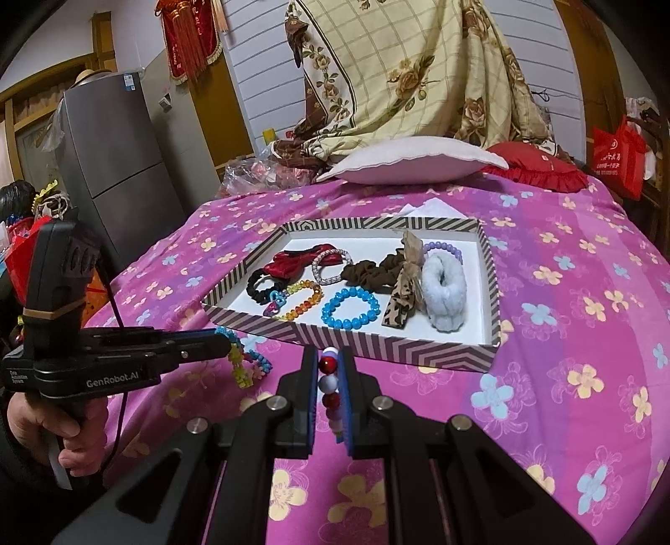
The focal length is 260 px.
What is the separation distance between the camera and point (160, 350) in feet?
0.434

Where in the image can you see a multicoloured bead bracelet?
(329, 382)

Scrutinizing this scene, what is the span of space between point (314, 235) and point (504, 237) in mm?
321

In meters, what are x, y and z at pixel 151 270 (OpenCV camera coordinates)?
(-0.460, -0.044, 0.574)

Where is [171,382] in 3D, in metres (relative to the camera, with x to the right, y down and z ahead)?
(-0.178, 0.112, 0.247)

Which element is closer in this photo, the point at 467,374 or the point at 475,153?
the point at 467,374

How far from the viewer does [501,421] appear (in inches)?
5.42

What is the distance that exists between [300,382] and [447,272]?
190 millimetres

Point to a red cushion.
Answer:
(540, 172)

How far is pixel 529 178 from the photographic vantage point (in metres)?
0.445

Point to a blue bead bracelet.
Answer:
(351, 308)

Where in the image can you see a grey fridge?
[113, 176]

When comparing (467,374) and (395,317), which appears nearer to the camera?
(467,374)

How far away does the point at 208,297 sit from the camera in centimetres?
31.3

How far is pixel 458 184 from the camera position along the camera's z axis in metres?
0.507

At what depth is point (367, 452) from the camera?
0.209 feet

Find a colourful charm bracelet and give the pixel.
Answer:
[243, 365]

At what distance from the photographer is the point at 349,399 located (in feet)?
0.266

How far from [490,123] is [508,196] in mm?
566

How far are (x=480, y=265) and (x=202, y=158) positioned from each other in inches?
68.12

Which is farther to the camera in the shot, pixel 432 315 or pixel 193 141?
pixel 193 141

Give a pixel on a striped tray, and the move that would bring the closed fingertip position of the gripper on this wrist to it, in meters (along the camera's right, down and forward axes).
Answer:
(360, 344), offset (0.030, 0.012, 0.082)

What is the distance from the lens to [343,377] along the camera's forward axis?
98 mm
